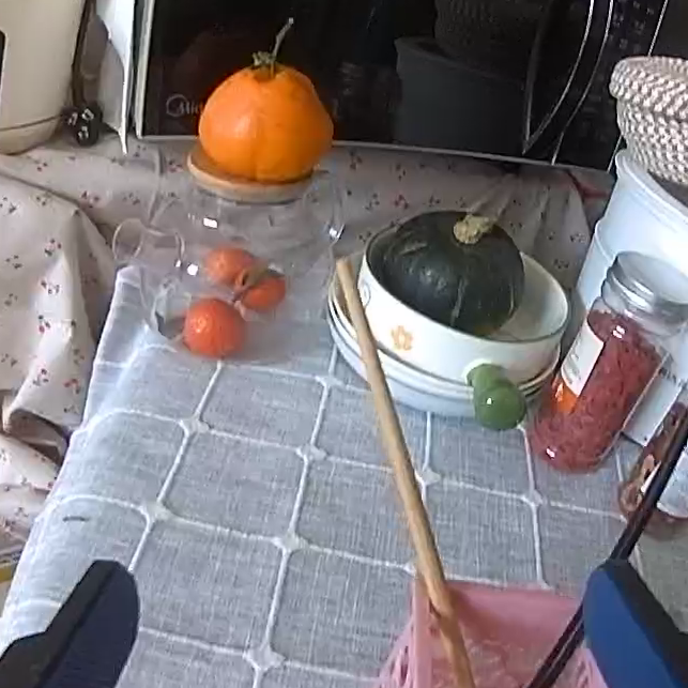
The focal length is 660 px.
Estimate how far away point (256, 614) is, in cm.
30.4
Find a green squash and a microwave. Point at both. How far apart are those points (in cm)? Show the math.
Green squash: at (449, 266), depth ≈ 41.6 cm
Microwave: at (461, 1), depth ≈ 44.4 cm
Difference in the image plane ≈ 22.6 cm
Depth difference = 44.4 - 41.6 = 2.8 cm
Straight-line distance = sqrt(difference in the image plane^2 + depth difference^2) = sqrt(22.6^2 + 2.8^2) = 22.8 cm
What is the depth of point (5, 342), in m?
0.488
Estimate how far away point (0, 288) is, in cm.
44.6
